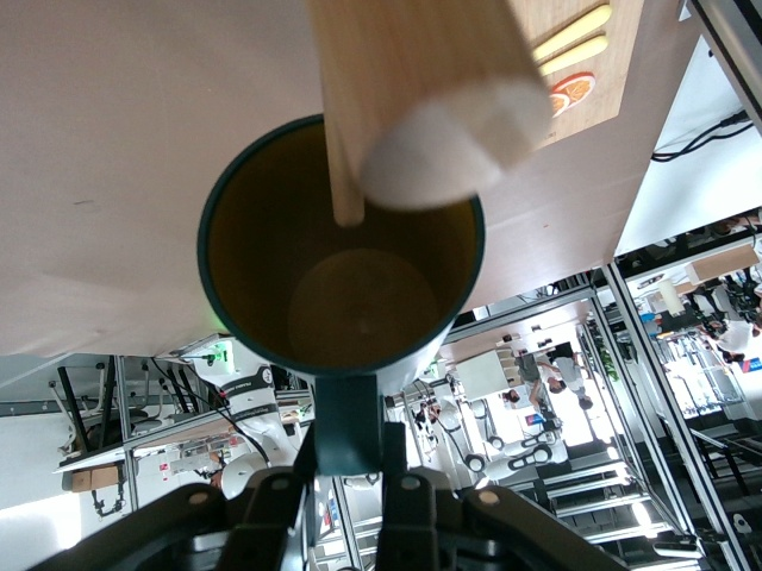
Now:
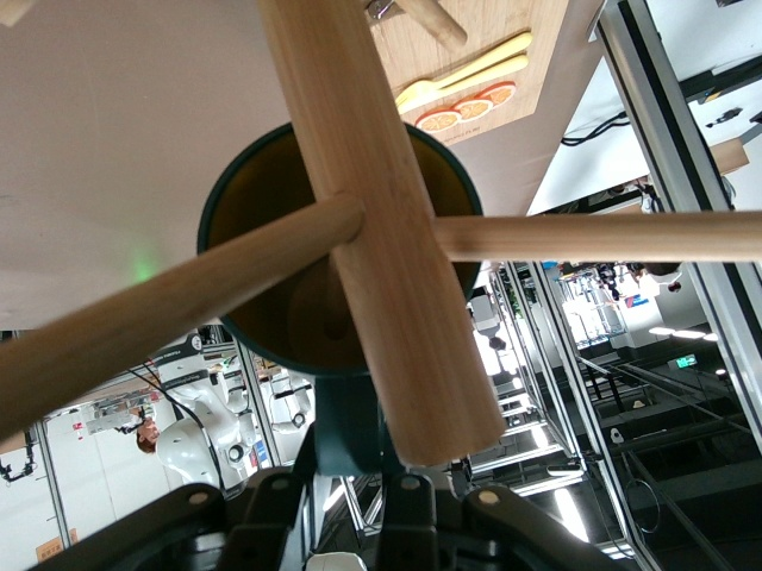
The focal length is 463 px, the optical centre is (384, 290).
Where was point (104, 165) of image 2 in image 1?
[176, 168]
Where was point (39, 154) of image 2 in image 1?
[118, 151]
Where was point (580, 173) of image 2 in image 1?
[676, 201]
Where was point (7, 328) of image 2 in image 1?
[99, 350]
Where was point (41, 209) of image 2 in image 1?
[121, 216]
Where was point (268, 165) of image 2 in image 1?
moved
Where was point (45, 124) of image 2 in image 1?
[121, 117]
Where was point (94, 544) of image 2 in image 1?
on the gripper
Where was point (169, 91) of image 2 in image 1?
[233, 81]
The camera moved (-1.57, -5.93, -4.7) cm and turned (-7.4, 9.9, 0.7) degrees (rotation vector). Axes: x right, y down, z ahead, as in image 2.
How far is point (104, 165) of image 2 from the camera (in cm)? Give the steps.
Same point in image 1: (176, 168)
Lens distortion: small
Corrected for the turn = (176, 168) rotated by (7.4, -9.9, -0.7) degrees = (55, 88)
Shift in y = 88 - 165 = -77 px
Pixels from centre = 88 - 290 = -202 px
Depth = (focal length · move down - pixels from centre · move ahead) / shift = (463 · (-5.93) - (-202) · (-4.7)) / (-77) = (-2745.59 - 949.4) / (-77) = -3694.99 / (-77) = 48.0 cm
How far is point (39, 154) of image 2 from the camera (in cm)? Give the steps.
Same point in image 1: (118, 151)
Lens distortion: small
Corrected for the turn = (118, 151) rotated by (7.4, -9.9, -0.7) degrees = (-23, 63)
Shift in y = 63 - 154 = -91 px
Pixels from centre = 63 - 290 = -227 px
Depth = (focal length · move down - pixels from centre · move ahead) / shift = (463 · (-5.93) - (-227) · (-4.7)) / (-91) = (-2745.59 - 1066.9) / (-91) = -3812.49 / (-91) = 41.9 cm
